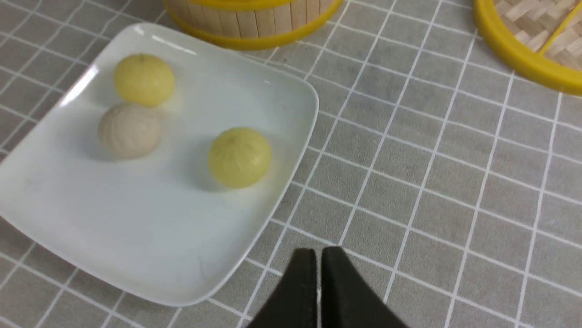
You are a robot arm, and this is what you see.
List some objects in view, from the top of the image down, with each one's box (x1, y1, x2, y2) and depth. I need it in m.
- yellow woven basket: [474, 0, 582, 95]; 0.427 m
- white plastic tray: [0, 24, 318, 306]; 0.363 m
- yellow-green round fruit: [114, 54, 174, 107]; 0.390 m
- beige round fruit: [98, 103, 162, 159]; 0.369 m
- yellow-green round fruit: [208, 127, 271, 189]; 0.345 m

